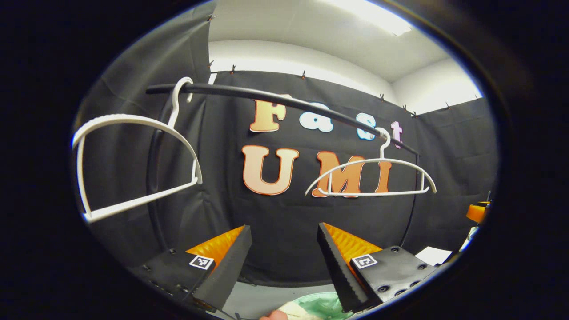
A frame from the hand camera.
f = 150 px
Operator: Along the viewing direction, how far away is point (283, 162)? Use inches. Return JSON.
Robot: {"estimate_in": 30.8}
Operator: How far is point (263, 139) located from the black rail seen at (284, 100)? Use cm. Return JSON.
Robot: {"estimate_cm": 58.7}
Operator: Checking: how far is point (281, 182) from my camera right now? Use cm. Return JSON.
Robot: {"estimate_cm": 76.9}
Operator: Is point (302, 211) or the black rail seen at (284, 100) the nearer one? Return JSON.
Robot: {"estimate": "black rail seen at (284, 100)"}
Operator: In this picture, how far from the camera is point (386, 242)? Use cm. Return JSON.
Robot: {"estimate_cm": 64.4}
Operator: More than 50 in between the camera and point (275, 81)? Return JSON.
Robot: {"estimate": false}
